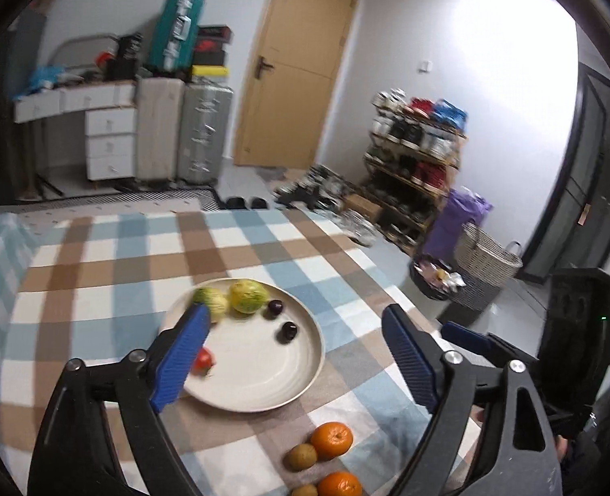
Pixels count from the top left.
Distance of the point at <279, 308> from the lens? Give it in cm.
33.9
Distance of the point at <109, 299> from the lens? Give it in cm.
27.3
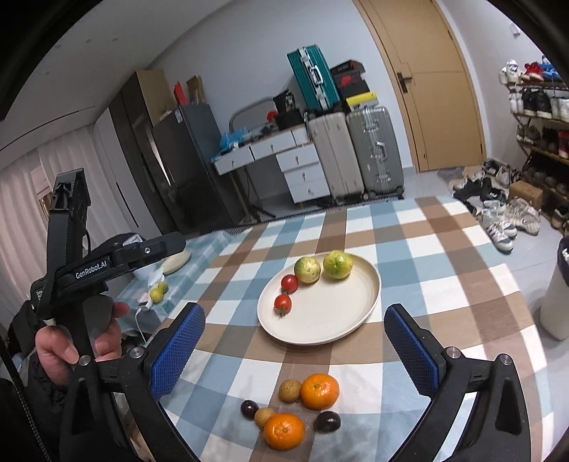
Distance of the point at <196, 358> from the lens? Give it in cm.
31.3
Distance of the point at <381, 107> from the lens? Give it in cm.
132.3
